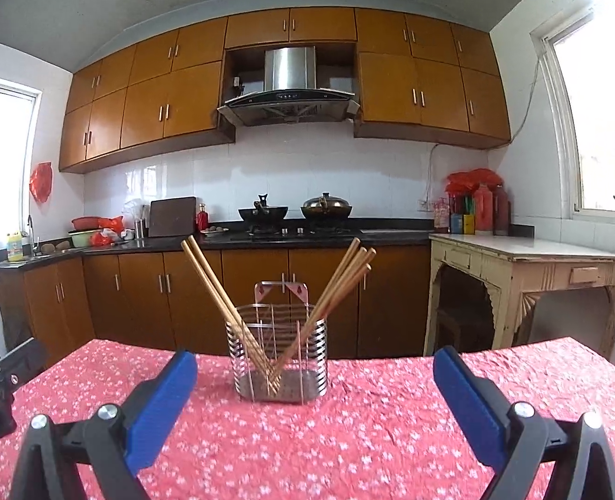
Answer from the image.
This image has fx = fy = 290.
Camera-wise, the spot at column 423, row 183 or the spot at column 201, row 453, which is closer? spot at column 201, row 453
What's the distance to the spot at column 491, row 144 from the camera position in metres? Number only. 1.70
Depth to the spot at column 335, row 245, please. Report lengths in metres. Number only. 1.46
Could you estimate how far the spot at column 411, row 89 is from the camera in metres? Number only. 1.52
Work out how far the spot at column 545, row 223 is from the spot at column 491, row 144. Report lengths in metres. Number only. 0.76
